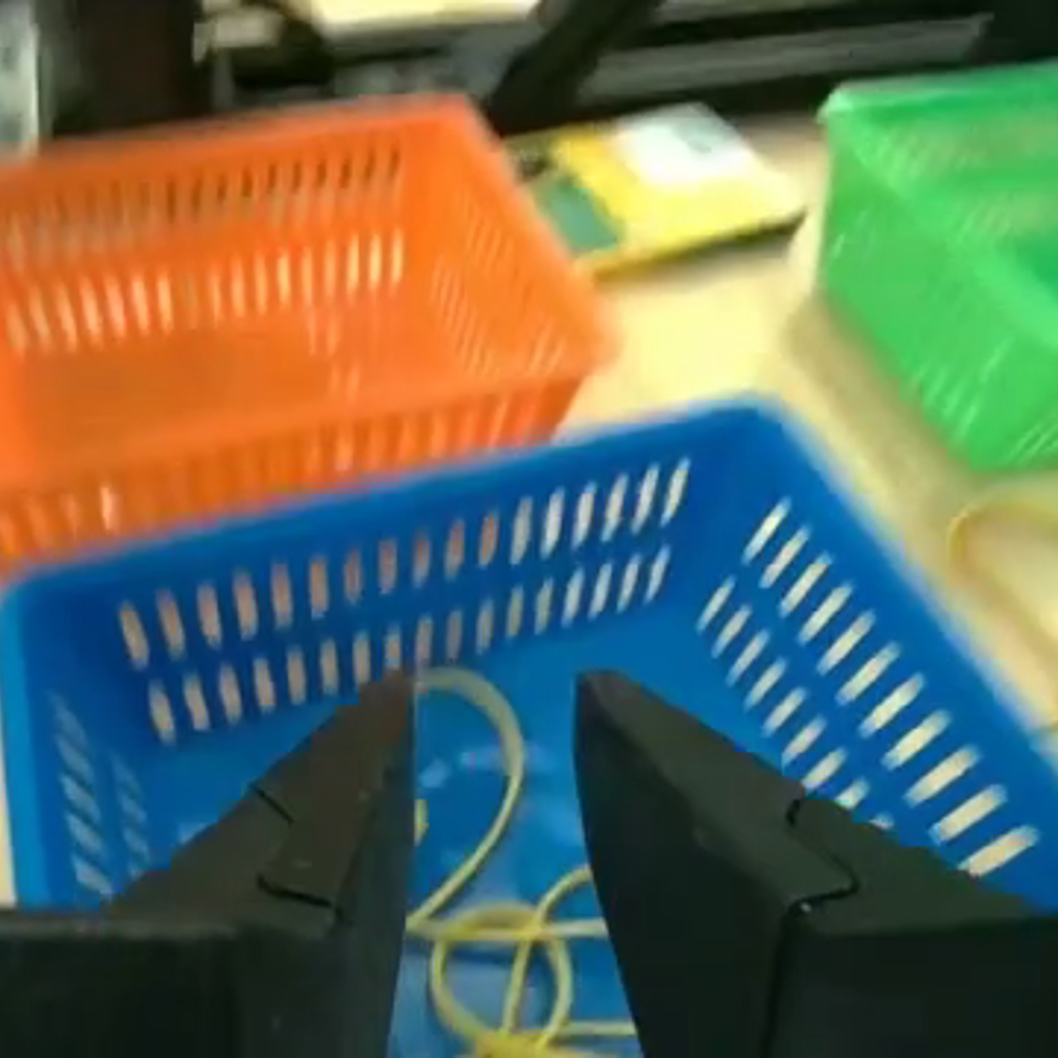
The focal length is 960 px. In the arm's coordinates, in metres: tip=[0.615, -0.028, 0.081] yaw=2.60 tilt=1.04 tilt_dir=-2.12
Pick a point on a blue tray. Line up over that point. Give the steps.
Blue tray: at (656, 548)
Where the gripper would land: (464, 937)
Error right in the picture ~ 0.043 m
Error up in the picture ~ 0.076 m
Picture right, in the arm's axes = (cos(yaw), sin(yaw)) = (cos(2.60), sin(2.60)) = (-0.857, 0.516)
Picture up, in the arm's axes = (-sin(yaw), cos(yaw)) = (-0.516, -0.857)
Move = error right * picture right + error up * picture up = 0.043 * (-0.857, 0.516) + 0.076 * (-0.516, -0.857) = (-0.076, -0.043) m
New position = tip + move = (0.615, -0.028) + (-0.076, -0.043) = (0.539, -0.071) m
Distance to move = sqrt((-0.076)**2 + (-0.043)**2) = 0.087 m
Already lined up (within 0.02 m)? 0.087 >= 0.02, so no
